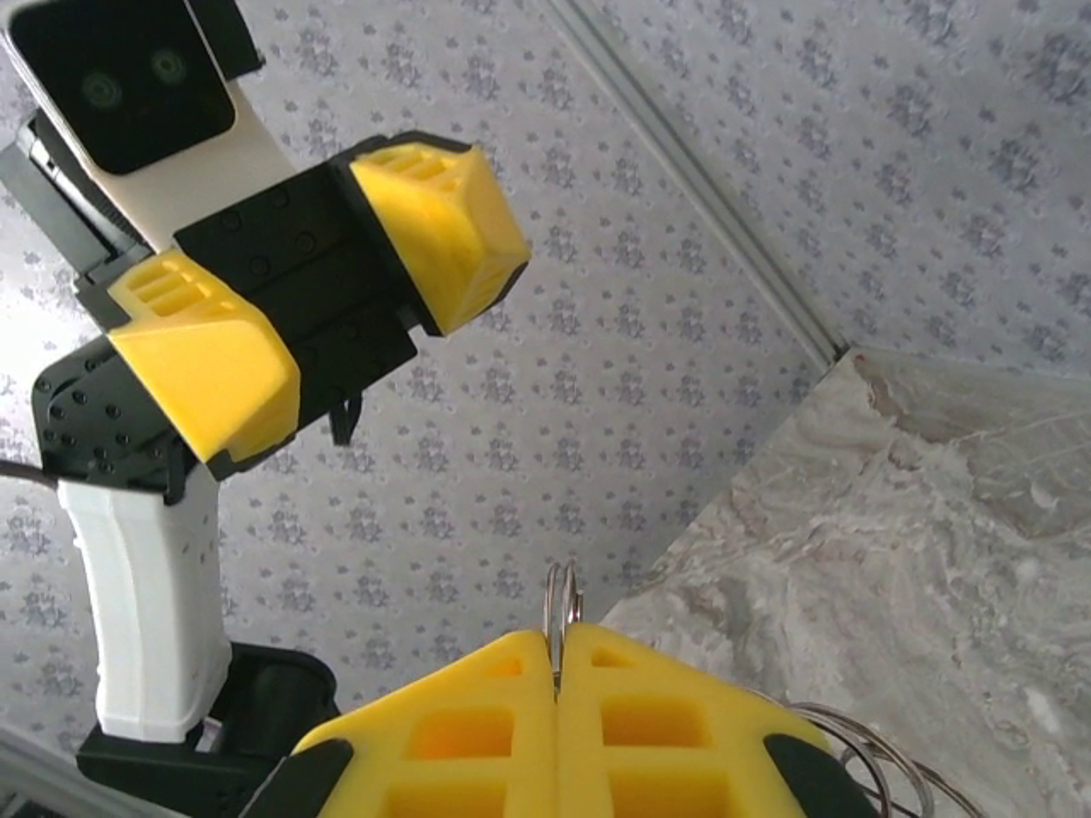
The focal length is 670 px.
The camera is 50.4 cm above the work surface.
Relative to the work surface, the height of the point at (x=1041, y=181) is 21.2 cm.
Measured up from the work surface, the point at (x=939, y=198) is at 20.8 cm.
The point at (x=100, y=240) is 57.9 cm above the work surface.
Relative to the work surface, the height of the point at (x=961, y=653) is 0.0 cm.
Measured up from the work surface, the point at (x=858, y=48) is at 35.6 cm.
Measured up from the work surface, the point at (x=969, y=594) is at 0.0 cm.
